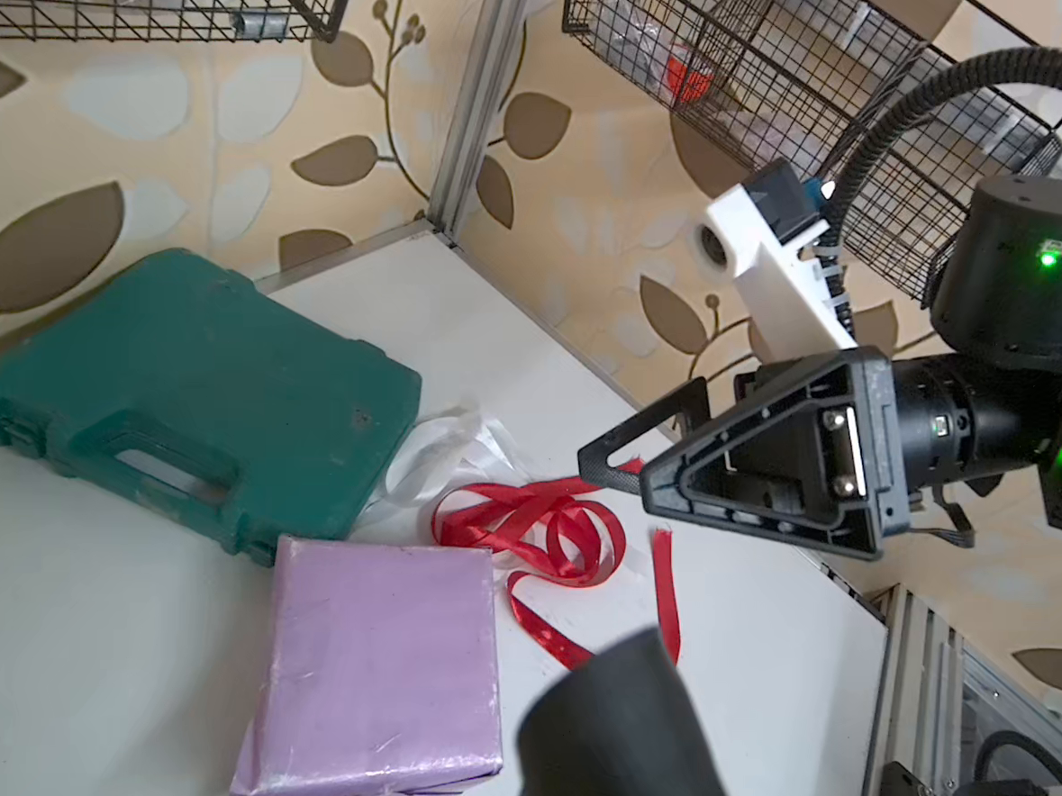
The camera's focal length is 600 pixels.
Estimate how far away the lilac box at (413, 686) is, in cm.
34.0
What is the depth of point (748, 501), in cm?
21.6
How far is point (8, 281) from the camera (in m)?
0.42
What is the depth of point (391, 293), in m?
0.67
